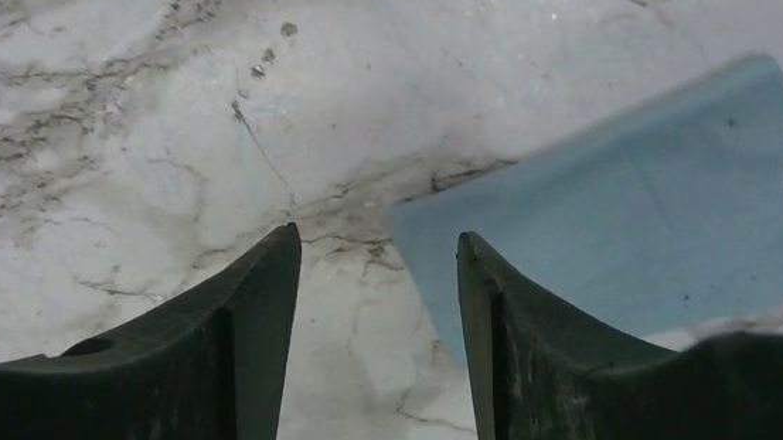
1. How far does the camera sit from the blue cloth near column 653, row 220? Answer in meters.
0.197
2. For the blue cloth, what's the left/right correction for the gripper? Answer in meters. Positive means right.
+0.097
